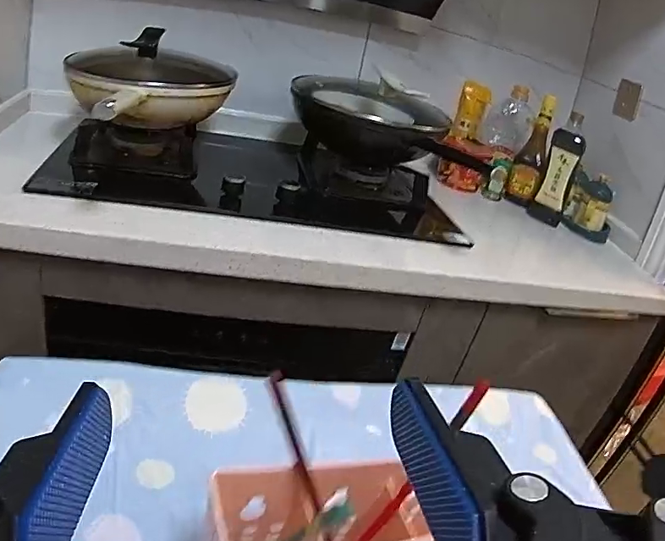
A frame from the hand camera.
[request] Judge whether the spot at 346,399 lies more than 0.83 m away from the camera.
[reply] No
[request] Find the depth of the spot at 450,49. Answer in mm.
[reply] Estimated at 1211 mm.
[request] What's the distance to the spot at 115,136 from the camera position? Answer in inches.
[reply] About 34.2 in.
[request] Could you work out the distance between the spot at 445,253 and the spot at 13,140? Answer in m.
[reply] approx 0.837 m
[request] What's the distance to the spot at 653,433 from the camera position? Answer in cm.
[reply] Its depth is about 108.4 cm.
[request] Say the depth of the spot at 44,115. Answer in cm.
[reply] The depth is 102.7 cm.
